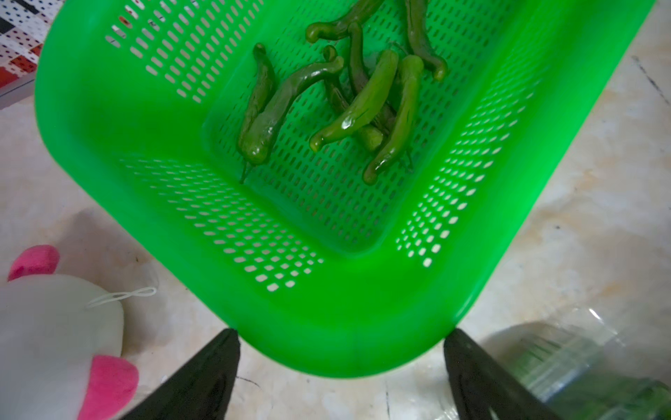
Q1. Suppose the picture is shown in a mirror. Does the green basket at pixel (150, 70) then appear on the left?
A1. no

Q2. In a right-to-left scan of the image, is the green basket at pixel (150, 70) met after or before the midpoint?
A2. after

Q3. When listing objects in order starting from the image's left edge, does the pink-and-white plush at pixel (66, 377) come before or after the gripper?
A3. before

